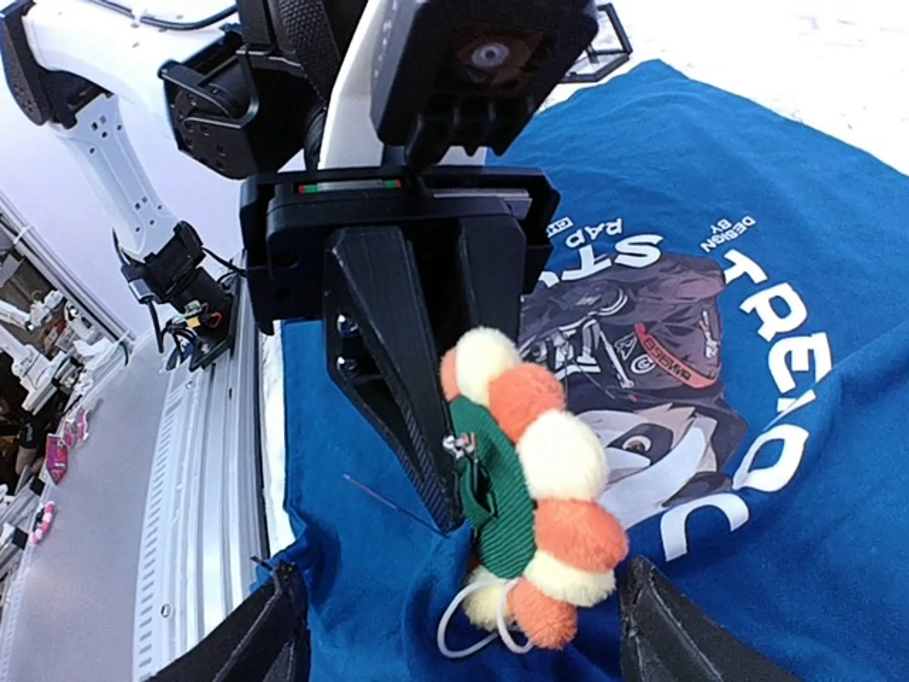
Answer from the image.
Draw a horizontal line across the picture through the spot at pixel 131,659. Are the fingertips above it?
yes

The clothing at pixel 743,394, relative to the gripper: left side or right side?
right

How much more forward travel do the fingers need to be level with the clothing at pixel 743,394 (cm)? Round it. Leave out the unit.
8

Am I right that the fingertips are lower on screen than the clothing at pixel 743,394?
yes

